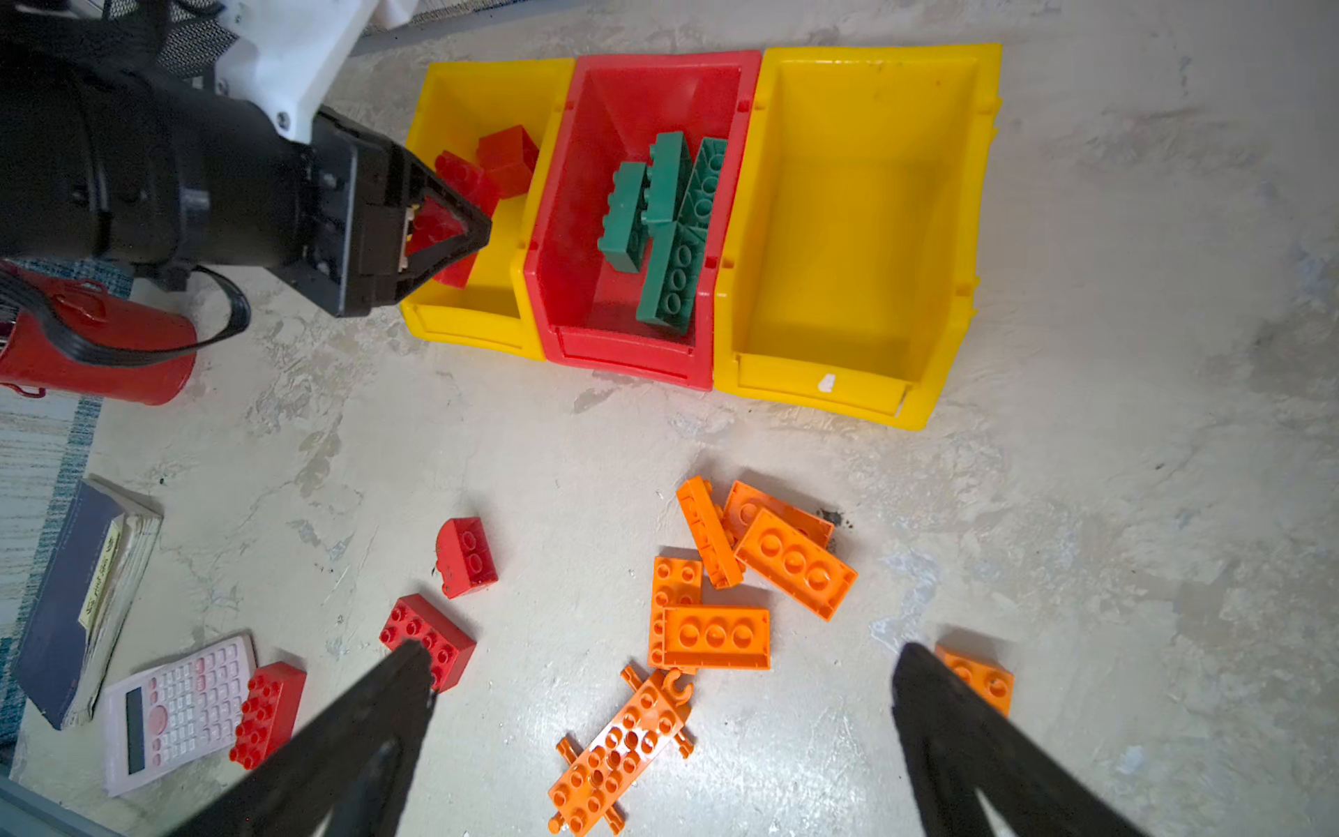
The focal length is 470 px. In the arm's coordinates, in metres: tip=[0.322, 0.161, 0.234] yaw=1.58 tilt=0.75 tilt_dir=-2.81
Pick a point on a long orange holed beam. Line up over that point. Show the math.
Long orange holed beam: at (622, 748)
Spot straight below the gripper: (754, 579)
Offset right in the image ≈ -0.083 m
Offset up in the image ≈ -0.090 m
Image right, in the arm's axes = (cos(yaw), sin(yaw)) = (cos(1.58), sin(1.58)) = (-0.009, 1.000)
Image up, in the arm's axes = (-sin(yaw), cos(yaw)) = (-1.000, -0.009)
Move = offset right × image right + offset up × image up = -0.083 × (-0.009, 1.000) + (-0.090) × (-1.000, -0.009) = (0.091, -0.082) m
New position = tip + move = (0.322, 0.161) + (0.091, -0.082) = (0.413, 0.079) m
Length of the move = √(0.091² + (-0.082)²) = 0.122 m
Lined up before moving (within 0.02 m)? 0.122 ≥ 0.02, so no
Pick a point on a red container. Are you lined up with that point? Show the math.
Red container: at (601, 102)
Spot straight below the gripper: (754, 579)
Offset right in the image ≈ -0.079 m
Offset up in the image ≈ 0.293 m
Image right, in the arm's axes = (cos(yaw), sin(yaw)) = (cos(1.58), sin(1.58)) = (-0.009, 1.000)
Image up, in the arm's axes = (-sin(yaw), cos(yaw)) = (-1.000, -0.009)
Move = offset right × image right + offset up × image up = -0.079 × (-0.009, 1.000) + 0.293 × (-1.000, -0.009) = (-0.292, -0.082) m
New position = tip + move = (0.322, 0.161) + (-0.292, -0.082) = (0.030, 0.079) m
Length of the move = √((-0.292)² + (-0.082)²) = 0.303 m
Lined up (within 0.02 m)? 0.303 ≥ 0.02, so no
